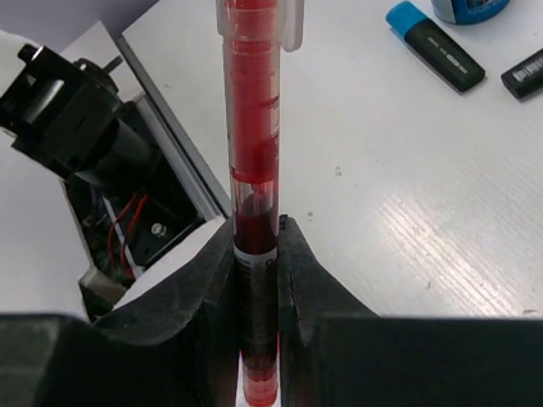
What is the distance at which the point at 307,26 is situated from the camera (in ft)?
1.572

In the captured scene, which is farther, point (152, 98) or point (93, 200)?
point (152, 98)

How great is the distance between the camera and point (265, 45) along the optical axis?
0.261ft

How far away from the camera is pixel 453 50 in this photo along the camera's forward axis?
37.3 cm

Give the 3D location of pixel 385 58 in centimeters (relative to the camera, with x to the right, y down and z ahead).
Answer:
(9.7, -12.3, 41.7)

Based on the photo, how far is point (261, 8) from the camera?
76 millimetres

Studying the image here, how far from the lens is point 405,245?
0.339 metres

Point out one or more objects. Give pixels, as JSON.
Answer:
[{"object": "clear pen", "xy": [250, 91]}]

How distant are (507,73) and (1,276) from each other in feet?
1.641

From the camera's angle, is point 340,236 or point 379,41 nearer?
point 340,236

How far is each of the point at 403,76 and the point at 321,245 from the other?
154 millimetres

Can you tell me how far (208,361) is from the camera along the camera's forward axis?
8.5 cm

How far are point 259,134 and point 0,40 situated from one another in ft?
1.138

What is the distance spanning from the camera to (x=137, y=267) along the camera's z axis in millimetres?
437

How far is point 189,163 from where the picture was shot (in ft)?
1.542

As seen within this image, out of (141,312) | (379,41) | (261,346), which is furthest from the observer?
(379,41)

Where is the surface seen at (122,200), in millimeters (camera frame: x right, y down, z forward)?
(-138, -3, 472)
